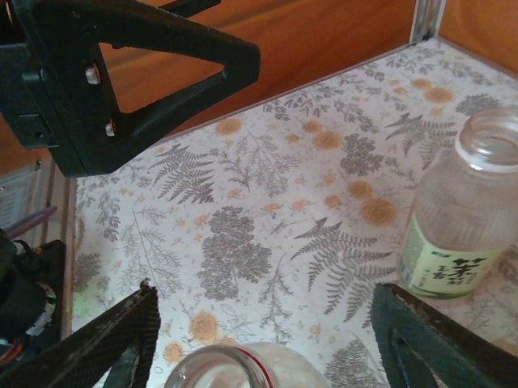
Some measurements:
Is moving left what the green label must do to come in line with the stationary gripper? (Y/N)
Y
So, is the bottle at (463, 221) currently right of my fingers? (Y/N)
Y
Is 19 cm of forward travel too little to carry the fingertips to the point where they line up with the bottle? (Y/N)
N
If the gripper moves 20 cm forward, will its fingertips overshoot the green label? (Y/N)
Y
